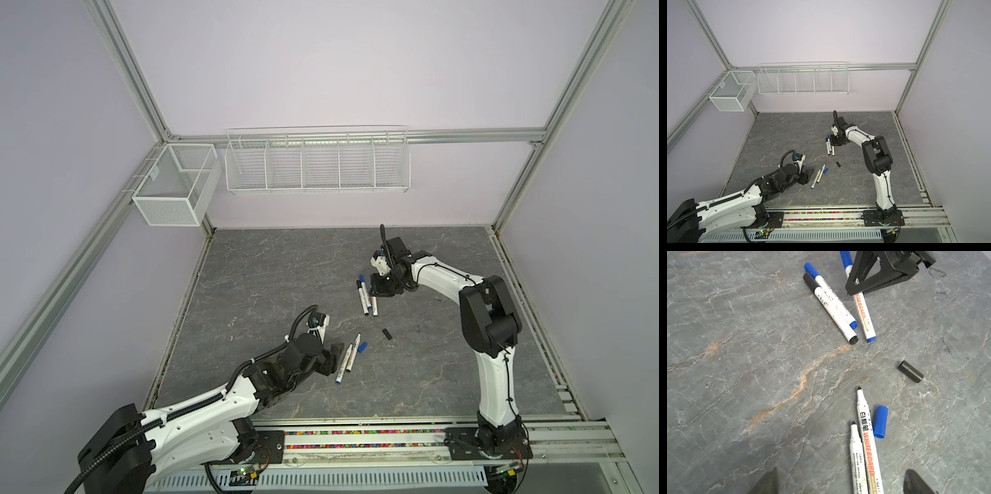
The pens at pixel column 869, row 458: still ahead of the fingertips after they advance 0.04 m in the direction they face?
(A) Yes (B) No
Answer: A
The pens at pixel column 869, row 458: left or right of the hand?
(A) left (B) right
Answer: B
